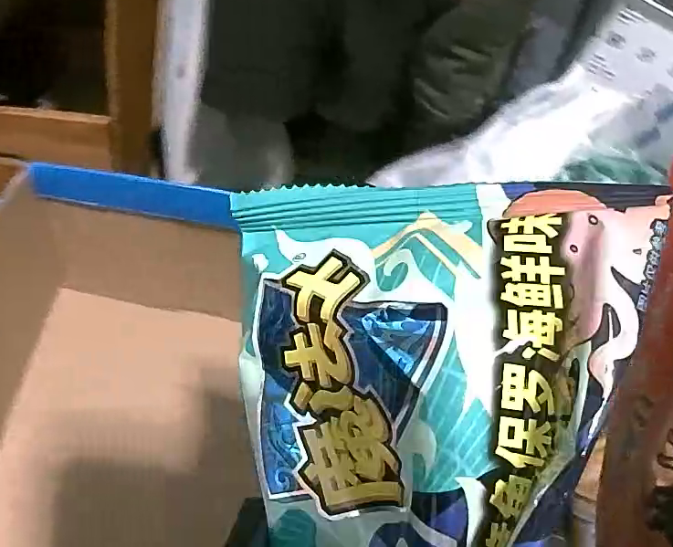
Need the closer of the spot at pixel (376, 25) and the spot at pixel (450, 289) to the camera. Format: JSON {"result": "spot at pixel (450, 289)"}
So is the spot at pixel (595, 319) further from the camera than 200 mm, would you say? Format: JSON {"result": false}
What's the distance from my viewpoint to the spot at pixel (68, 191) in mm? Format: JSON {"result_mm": 294}
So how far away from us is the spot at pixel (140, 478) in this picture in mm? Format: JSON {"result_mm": 294}
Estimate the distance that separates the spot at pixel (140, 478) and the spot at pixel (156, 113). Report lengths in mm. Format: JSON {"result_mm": 617}
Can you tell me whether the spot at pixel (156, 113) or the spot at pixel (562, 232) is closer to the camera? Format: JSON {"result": "spot at pixel (562, 232)"}
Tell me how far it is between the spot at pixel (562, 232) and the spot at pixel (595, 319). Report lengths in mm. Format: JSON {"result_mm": 17}
